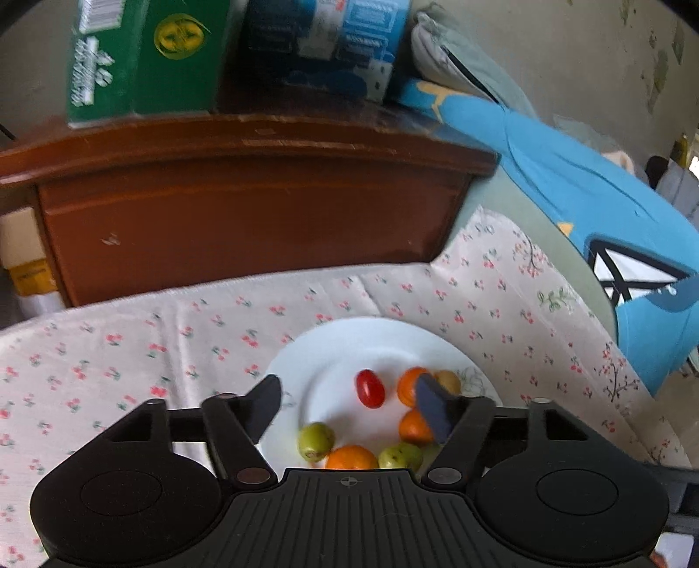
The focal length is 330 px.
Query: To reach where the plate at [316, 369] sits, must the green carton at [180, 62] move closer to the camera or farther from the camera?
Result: farther
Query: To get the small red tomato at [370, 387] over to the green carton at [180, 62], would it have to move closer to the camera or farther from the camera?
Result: closer
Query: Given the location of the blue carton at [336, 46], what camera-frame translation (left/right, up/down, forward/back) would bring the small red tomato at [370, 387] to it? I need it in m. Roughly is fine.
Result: 0.04 m to the left, 0.42 m up, 0.12 m forward
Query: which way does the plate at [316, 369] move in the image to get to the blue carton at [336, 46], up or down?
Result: up
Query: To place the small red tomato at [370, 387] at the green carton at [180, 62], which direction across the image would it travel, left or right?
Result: left
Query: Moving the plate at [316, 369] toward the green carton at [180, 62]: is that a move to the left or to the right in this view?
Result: left
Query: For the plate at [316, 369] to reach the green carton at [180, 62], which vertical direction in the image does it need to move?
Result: up
